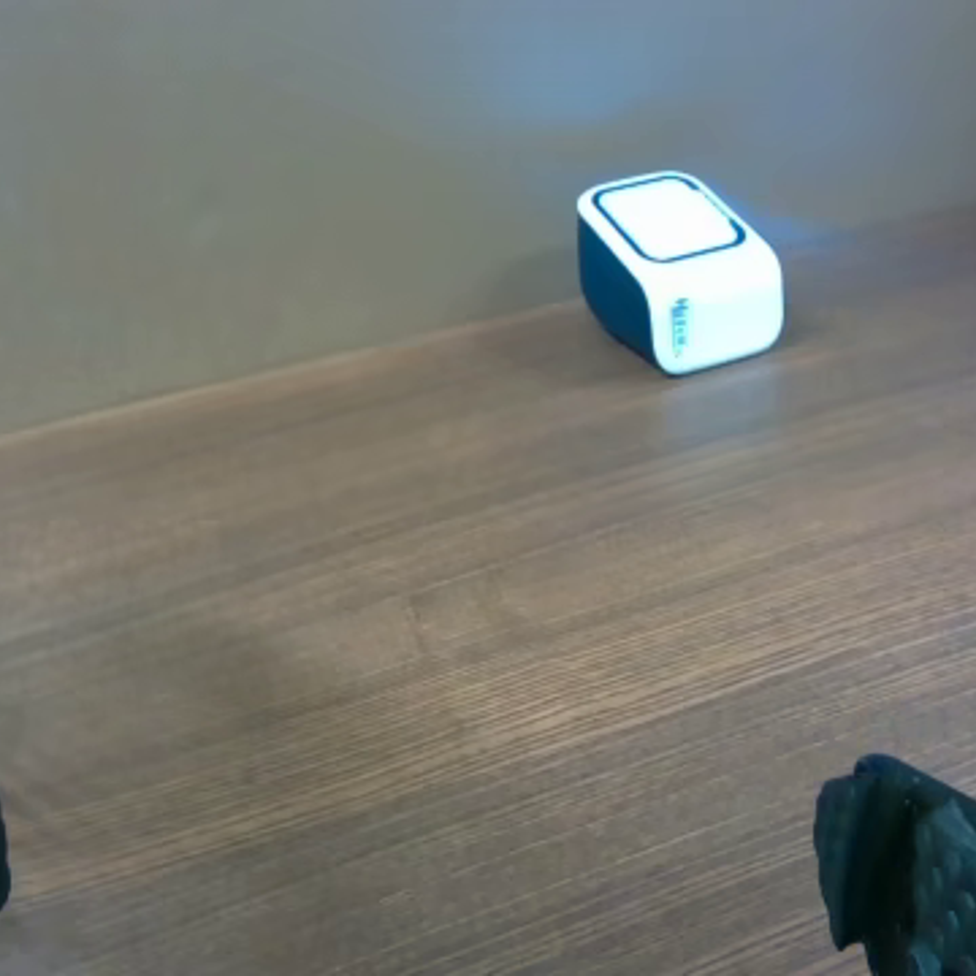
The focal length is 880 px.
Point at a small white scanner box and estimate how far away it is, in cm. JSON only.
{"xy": [679, 267], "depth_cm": 50.5}
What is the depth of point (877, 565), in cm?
36.2
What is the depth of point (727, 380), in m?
0.51
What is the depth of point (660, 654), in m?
0.34
